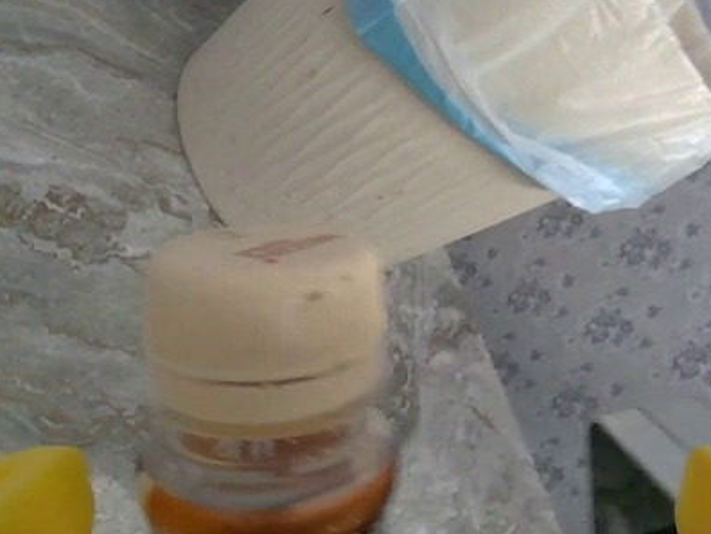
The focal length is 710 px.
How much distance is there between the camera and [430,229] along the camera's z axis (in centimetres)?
44.1

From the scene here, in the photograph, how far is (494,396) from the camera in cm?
67.0

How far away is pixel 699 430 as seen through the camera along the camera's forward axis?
0.129 metres

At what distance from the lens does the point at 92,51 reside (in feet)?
1.489

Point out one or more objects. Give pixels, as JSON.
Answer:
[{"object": "cream cap", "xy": [264, 311]}]

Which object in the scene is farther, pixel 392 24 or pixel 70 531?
pixel 392 24

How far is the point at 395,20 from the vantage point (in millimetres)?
348

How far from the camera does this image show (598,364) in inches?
27.60

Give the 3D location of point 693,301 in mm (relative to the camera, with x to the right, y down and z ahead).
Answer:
(312, 31, 643)

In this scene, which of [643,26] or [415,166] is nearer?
[643,26]

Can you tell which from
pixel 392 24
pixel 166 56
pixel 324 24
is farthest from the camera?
pixel 166 56

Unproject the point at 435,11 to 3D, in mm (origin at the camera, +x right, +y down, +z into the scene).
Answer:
(39, -124, 335)

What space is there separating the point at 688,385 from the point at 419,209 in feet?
1.269

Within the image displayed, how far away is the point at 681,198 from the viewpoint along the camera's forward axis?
2.098 ft

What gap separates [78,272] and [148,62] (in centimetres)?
17.8

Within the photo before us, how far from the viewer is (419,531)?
0.513 metres

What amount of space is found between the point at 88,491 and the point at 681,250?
64.4cm

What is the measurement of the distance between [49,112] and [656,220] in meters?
0.526
